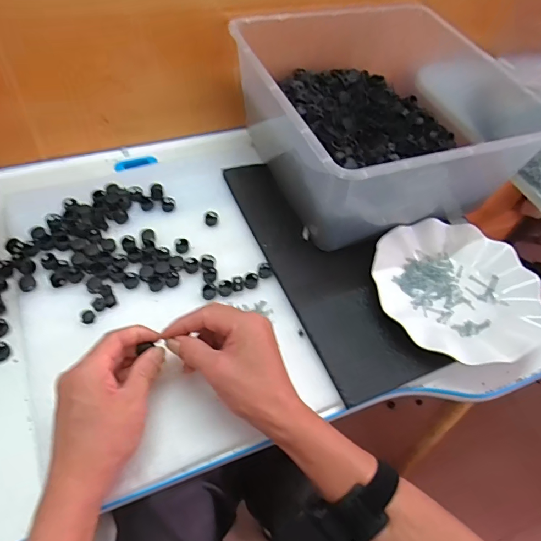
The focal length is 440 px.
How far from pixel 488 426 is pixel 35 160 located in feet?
3.85

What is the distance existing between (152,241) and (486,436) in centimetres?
104.8

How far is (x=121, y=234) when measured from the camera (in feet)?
1.66

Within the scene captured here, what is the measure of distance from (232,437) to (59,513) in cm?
14.8

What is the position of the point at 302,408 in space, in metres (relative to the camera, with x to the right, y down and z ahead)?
(0.027, 0.117, 0.365)

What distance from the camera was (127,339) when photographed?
0.38 metres

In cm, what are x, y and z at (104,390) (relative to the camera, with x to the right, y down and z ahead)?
(-12.8, 9.3, 33.6)

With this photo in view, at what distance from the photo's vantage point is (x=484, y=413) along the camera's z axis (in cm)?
113.1

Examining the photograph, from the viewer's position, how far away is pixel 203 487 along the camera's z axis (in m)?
0.57

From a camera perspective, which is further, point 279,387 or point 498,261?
point 498,261

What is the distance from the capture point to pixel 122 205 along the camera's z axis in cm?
52.9

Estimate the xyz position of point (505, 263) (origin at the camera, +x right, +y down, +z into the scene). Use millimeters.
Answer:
(275, -9, 510)

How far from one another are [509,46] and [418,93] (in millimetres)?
474

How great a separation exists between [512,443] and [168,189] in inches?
42.57

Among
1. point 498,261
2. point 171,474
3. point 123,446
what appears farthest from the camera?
point 498,261

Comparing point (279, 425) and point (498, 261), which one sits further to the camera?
point (498, 261)

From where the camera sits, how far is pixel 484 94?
584mm

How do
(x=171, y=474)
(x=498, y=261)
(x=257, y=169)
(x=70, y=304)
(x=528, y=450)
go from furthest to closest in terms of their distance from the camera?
(x=528, y=450)
(x=257, y=169)
(x=498, y=261)
(x=70, y=304)
(x=171, y=474)

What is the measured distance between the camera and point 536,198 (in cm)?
54.3

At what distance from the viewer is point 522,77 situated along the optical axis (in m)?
0.98

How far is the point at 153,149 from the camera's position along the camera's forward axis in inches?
24.56

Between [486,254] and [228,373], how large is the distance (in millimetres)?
347

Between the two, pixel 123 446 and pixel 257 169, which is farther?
pixel 257 169
